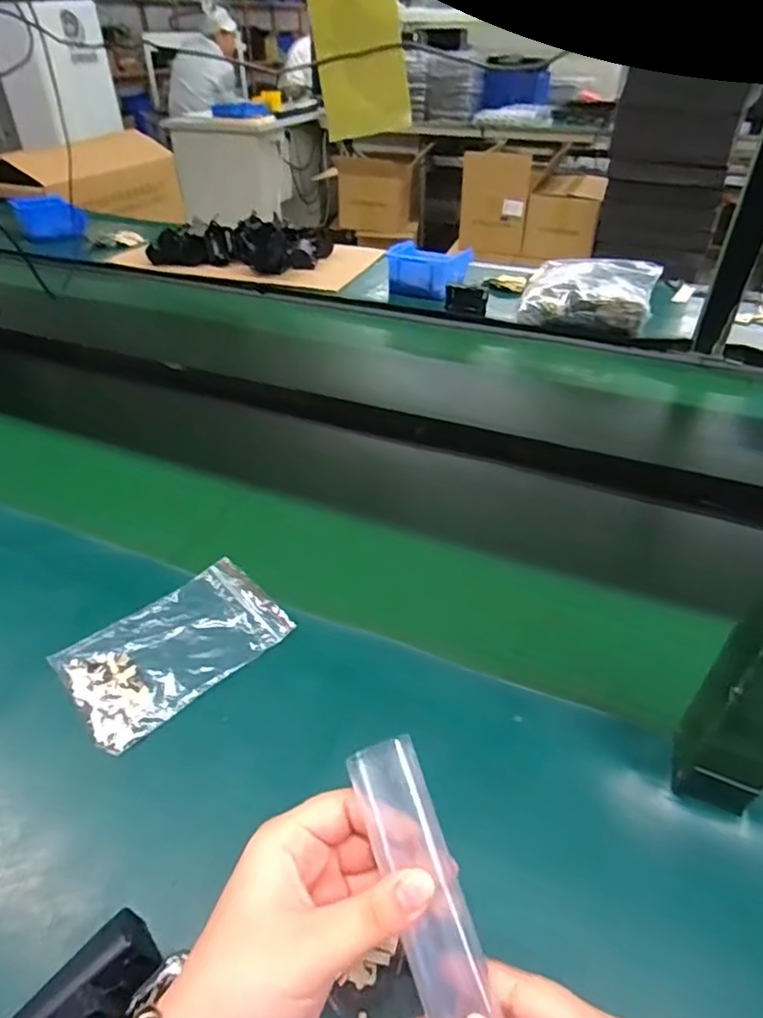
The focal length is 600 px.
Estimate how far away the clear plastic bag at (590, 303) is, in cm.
97.3
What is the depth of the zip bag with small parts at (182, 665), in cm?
46.3
